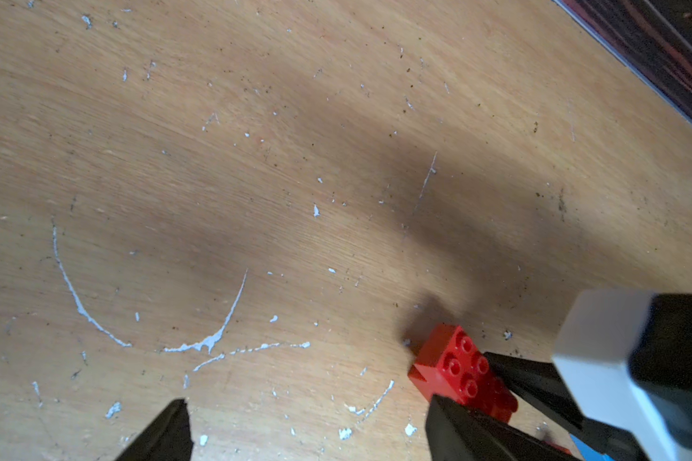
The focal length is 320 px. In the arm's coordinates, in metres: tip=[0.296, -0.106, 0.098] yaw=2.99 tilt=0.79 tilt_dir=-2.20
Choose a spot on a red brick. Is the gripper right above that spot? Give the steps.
Red brick: at (459, 373)
Where the gripper would land: (233, 363)
Gap right in the picture ≈ 0.131 m
Gap up in the picture ≈ -0.008 m
Picture right, in the arm's axes = (cos(yaw), sin(yaw)) = (cos(2.99), sin(2.99)) = (-0.989, 0.151)
Picture up, in the arm's axes = (-sin(yaw), cos(yaw)) = (-0.151, -0.989)
Move = gap right × picture right + gap up × picture up = 0.131 × (-0.989, 0.151) + (-0.008) × (-0.151, -0.989) = (-0.128, 0.028) m
Target = tip + move = (0.296, -0.106) + (-0.128, 0.028) = (0.168, -0.078) m
Distance to move = √((-0.128)² + 0.028²) = 0.131 m
Lined up (within 0.02 m)? 0.131 ≥ 0.02, so no
